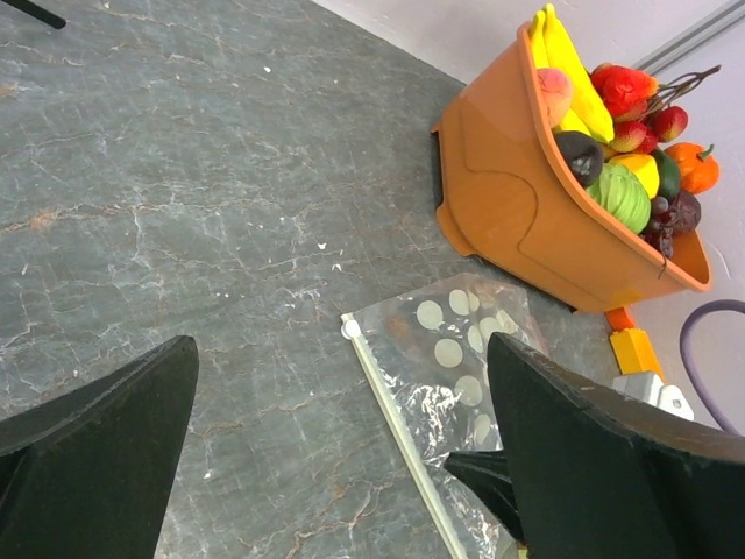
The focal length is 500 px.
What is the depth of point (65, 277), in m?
0.32
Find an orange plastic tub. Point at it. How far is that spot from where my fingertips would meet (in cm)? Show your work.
Where the fingertips would meet: at (339, 344), depth ≈ 14.9 cm
Orange plastic tub: at (522, 218), depth ≈ 53.2 cm
Ahead = object depth - fingertip depth = 53.2 - 14.9 = 38.3 cm
Right of the fingertips ≈ 18.8 cm
Down from the fingertips ≈ -8.5 cm
Straight-line distance = √(ahead² + right² + down²) = √(38.3² + 18.8² + (-8.5)²) = 43.5 cm
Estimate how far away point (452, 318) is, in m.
0.56
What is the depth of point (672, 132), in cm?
60.7
